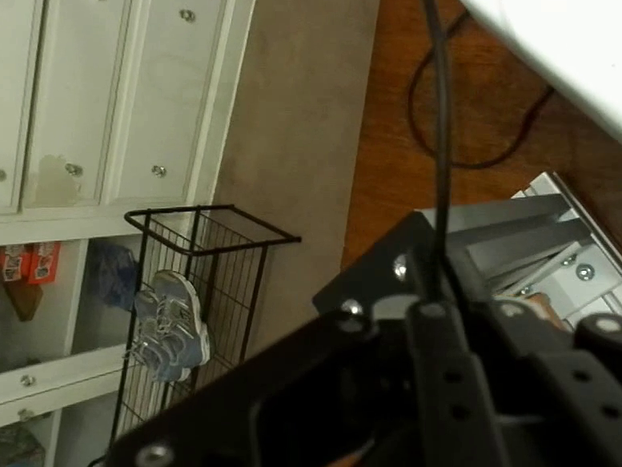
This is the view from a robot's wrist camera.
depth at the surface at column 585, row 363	10 cm.
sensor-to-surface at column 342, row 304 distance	29 cm.
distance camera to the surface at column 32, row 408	175 cm.
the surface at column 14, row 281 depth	177 cm.
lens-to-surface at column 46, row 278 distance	177 cm.
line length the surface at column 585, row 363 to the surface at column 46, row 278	187 cm.
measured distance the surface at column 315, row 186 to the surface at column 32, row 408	105 cm.
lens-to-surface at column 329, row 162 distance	161 cm.
